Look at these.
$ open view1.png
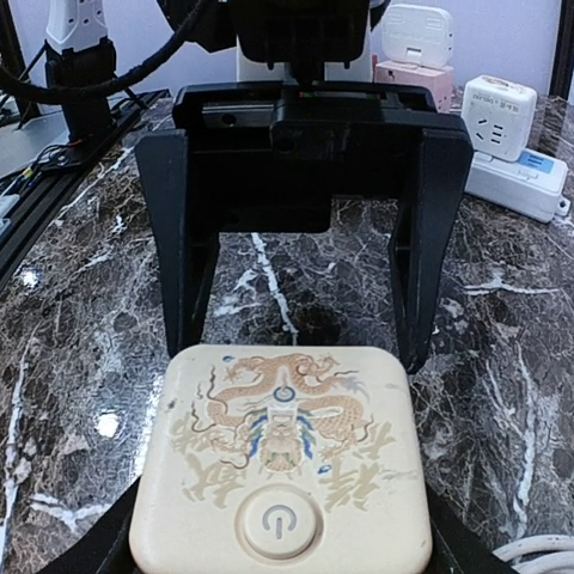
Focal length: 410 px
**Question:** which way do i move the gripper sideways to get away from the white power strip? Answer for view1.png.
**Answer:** left

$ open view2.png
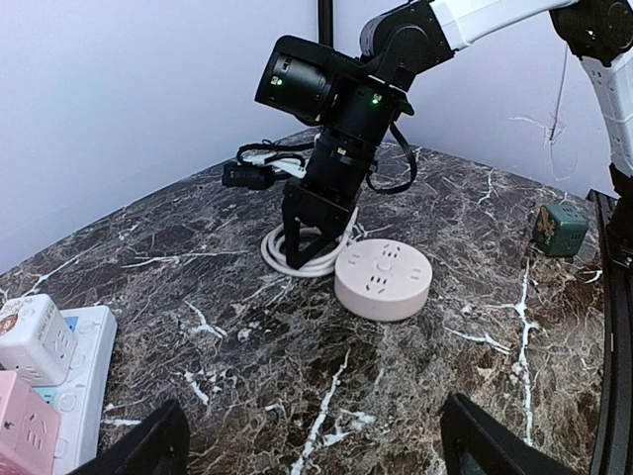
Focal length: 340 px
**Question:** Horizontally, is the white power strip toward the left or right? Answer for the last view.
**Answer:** left

